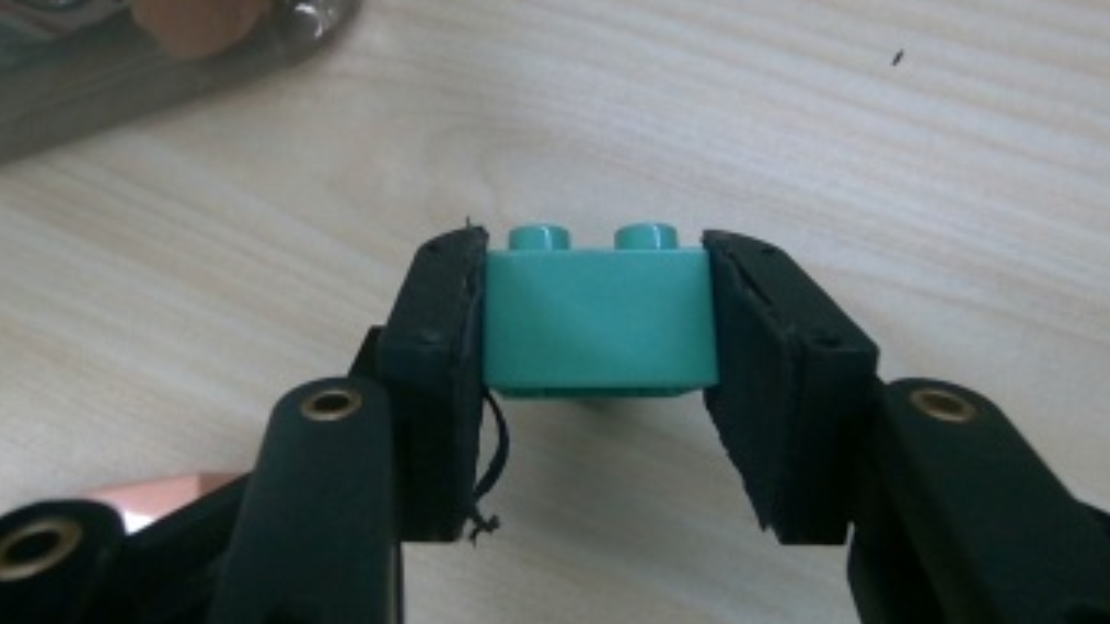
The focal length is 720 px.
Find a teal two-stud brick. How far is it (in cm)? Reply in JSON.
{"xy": [596, 316], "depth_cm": 9.4}
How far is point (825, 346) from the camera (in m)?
0.07
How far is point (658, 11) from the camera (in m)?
0.17
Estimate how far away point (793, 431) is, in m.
0.07
